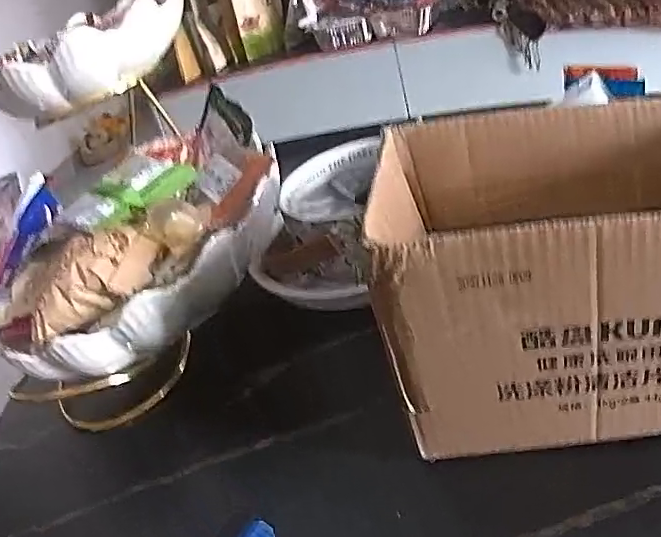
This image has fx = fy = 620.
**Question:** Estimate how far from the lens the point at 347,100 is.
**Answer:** 1474 mm

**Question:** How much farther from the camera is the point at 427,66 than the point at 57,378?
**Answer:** 971 mm

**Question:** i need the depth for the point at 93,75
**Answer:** 450 mm

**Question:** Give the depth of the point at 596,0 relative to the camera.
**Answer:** 1299 mm

